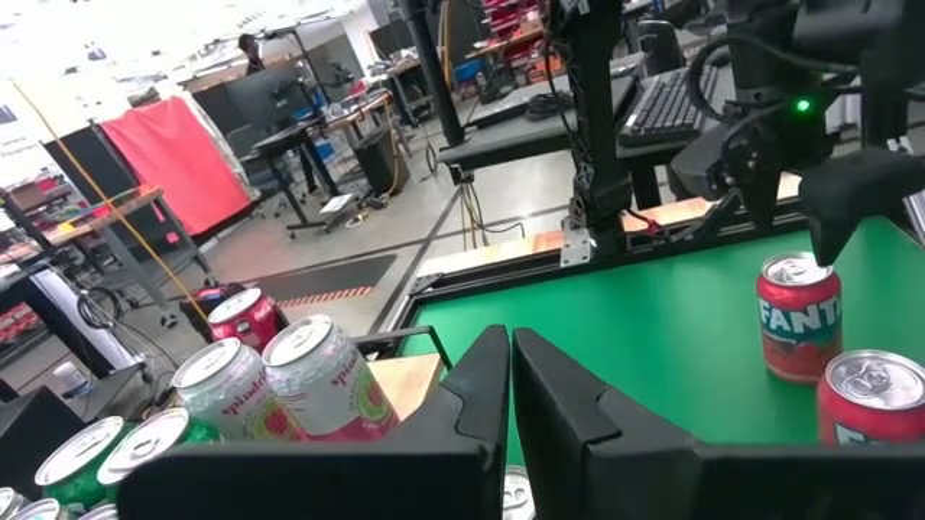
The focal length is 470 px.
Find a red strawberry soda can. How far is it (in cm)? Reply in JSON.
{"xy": [798, 283], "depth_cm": 40.9}
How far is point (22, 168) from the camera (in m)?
3.678
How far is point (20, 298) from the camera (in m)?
2.638
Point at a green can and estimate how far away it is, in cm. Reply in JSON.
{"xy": [171, 428], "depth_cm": 29.4}
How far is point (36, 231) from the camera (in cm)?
264.5
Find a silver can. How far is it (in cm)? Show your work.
Position in the image: (320, 374)
Edge pixels: (292, 412), (365, 360)
Apparent size = √((365 − 292)² + (412 − 360)²) = 90 px
Real size ≈ 6.1 cm
Distance from the camera = focal length × real size / apparent size = 470 × 6.1 / 90 = 31.9 cm
